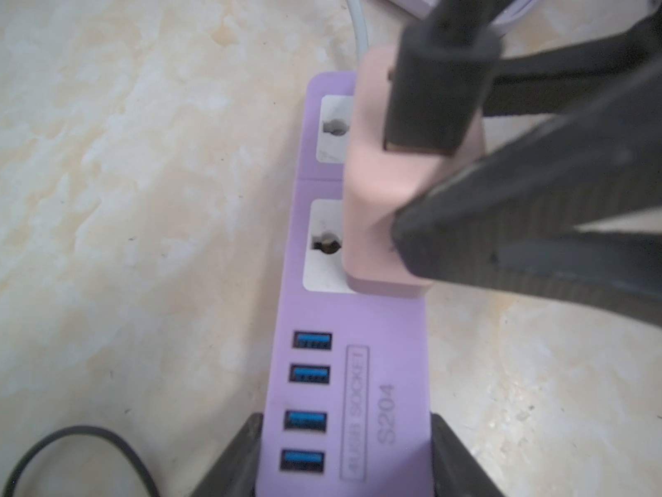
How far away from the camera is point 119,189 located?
13.0cm

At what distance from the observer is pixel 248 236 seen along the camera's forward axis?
0.123 meters

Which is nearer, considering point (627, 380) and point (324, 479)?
point (324, 479)

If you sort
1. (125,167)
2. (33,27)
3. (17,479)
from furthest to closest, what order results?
(33,27), (125,167), (17,479)

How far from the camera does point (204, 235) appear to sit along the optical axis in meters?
0.122

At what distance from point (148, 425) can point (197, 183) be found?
9.4cm

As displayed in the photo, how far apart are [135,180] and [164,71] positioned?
0.067m

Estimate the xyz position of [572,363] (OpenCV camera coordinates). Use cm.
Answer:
(9.4, 4.2, 10.7)

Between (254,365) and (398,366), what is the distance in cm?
5.5

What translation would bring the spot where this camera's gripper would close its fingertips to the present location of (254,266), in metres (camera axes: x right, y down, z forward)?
(-0.032, -0.045, 0.024)

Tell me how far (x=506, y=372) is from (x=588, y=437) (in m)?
0.033

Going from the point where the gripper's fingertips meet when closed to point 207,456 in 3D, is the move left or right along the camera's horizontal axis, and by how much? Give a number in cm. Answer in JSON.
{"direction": "left", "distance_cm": 4.2}

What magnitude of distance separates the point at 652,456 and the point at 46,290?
0.780ft

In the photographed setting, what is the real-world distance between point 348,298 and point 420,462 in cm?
4.4

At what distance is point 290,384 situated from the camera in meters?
0.079

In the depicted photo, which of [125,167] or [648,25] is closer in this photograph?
[648,25]

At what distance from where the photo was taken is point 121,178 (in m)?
0.132

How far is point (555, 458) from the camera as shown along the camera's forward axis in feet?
0.315

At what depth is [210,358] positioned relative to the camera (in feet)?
0.344

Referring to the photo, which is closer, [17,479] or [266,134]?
[17,479]

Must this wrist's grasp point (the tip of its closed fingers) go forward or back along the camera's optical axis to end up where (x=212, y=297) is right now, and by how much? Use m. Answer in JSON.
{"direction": "forward", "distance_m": 0.019}

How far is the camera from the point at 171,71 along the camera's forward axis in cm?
15.6

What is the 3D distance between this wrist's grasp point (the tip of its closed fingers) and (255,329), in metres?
0.040

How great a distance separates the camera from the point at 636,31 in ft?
0.224

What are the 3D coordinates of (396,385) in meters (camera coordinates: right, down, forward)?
(0.018, 0.036, 0.078)

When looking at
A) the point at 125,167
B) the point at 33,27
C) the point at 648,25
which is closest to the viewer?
the point at 648,25

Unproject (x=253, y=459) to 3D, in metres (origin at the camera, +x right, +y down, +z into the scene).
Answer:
(-0.021, 0.052, 0.073)
